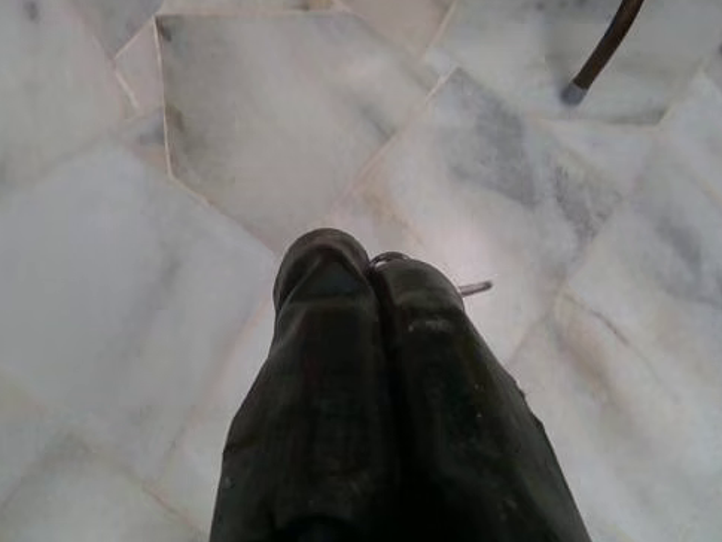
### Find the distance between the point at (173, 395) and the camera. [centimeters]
64 cm, roughly.

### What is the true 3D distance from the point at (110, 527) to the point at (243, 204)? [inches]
They're about 15 in apart.

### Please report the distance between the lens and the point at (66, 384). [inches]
The depth is 25 in.

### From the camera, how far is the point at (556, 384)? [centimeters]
Close to 72 cm.

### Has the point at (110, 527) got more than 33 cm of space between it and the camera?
Yes

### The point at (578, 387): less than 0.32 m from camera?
No

